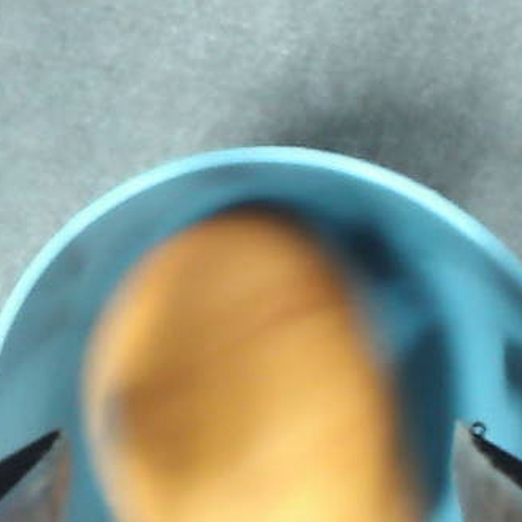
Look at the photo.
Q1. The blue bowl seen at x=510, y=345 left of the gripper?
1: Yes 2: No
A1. 2: No

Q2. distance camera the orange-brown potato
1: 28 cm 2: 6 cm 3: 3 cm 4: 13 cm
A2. 4: 13 cm

